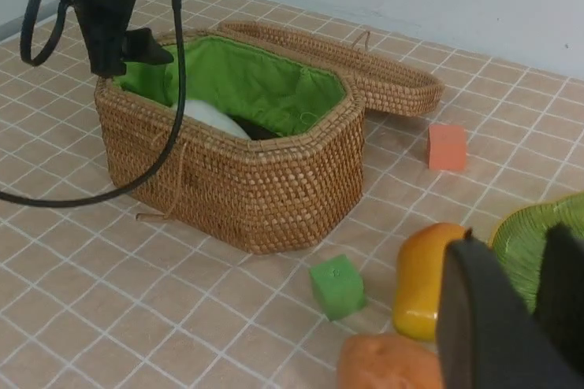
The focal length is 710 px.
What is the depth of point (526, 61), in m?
0.902
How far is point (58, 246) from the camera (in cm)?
70.3
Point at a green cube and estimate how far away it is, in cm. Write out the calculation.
Location: (336, 282)
Opposite edges: (326, 261), (350, 313)
Span in pixels = sqrt((350 - 326)^2 + (313 - 261)^2) = 57 px
Physical span ≈ 4.6 cm
Depth = focal length * physical span / span in pixels = 710 * 4.6 / 57 = 57.3 cm
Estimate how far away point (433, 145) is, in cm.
74.9
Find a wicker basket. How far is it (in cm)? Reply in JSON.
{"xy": [267, 191], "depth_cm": 61.0}
